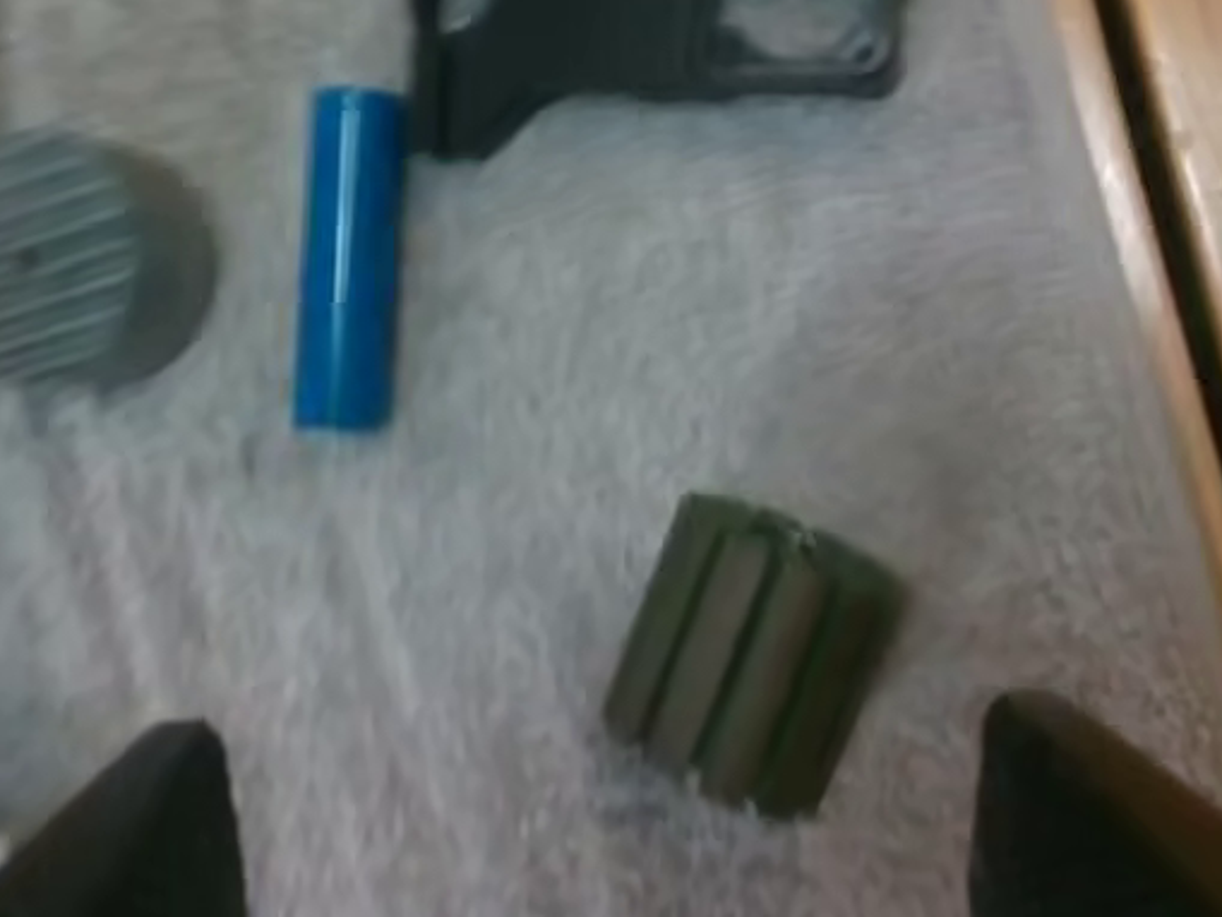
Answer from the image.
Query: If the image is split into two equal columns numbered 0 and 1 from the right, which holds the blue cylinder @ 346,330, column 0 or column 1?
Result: column 1
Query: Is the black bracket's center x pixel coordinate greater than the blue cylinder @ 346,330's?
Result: yes
